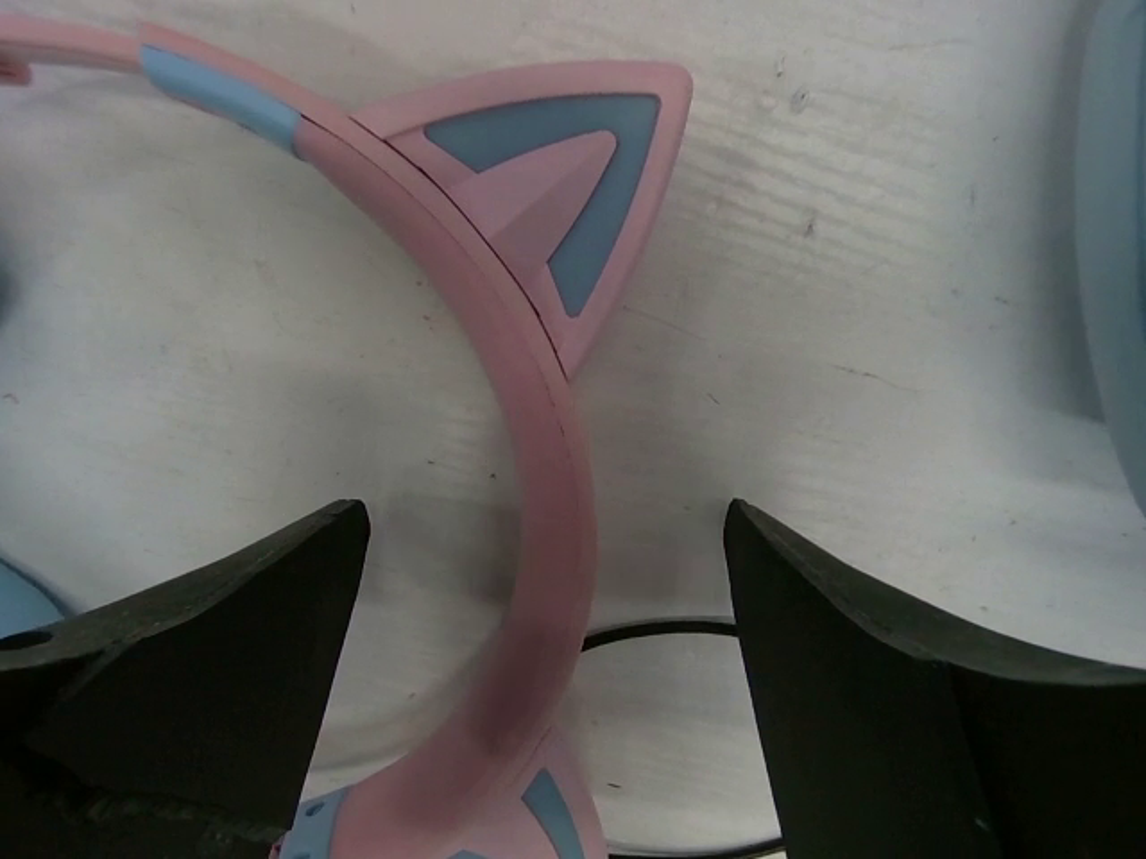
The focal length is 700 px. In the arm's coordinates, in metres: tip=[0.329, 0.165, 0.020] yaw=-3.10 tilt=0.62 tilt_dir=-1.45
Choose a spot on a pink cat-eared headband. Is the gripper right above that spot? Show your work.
Pink cat-eared headband: pixel (539, 358)
Where the gripper would land: (543, 518)
Error right in the image ≈ 0.002 m
Error up in the image ≈ 0.038 m
Image right, in the arm's axes = (cos(yaw), sin(yaw)) = (cos(-3.10), sin(-3.10)) = (-0.999, -0.042)
Image up, in the arm's axes = (-sin(yaw), cos(yaw)) = (0.042, -0.999)
Move = error right × image right + error up × image up = 0.002 × (-0.999, -0.042) + 0.038 × (0.042, -0.999) = (0.000, -0.038) m
Goal = tip + move = (0.329, 0.165) + (0.000, -0.038) = (0.329, 0.127) m
Distance to move = √(0.000² + (-0.038)²) = 0.038 m
Lined up (within 0.02 m)? 0.038 ≥ 0.02, so no
